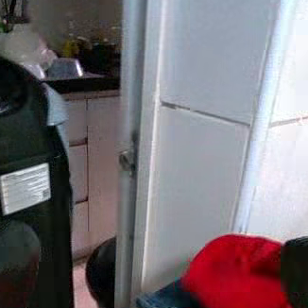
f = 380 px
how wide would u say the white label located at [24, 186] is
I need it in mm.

It measures about 41 millimeters.

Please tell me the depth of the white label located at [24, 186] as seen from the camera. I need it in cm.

Somewhere near 40 centimeters.

